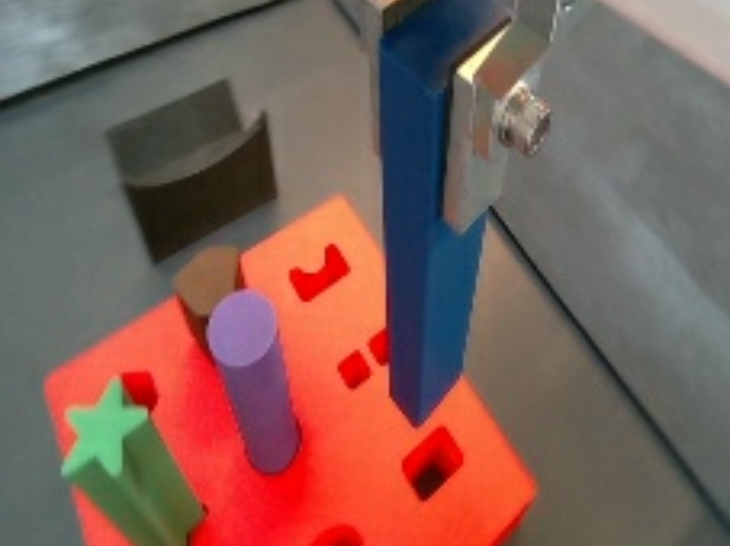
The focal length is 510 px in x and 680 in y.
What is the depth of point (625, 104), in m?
0.426
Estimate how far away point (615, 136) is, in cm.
42.7
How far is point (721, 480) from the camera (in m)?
0.358
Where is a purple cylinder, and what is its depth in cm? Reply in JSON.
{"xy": [246, 338], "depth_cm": 23.5}
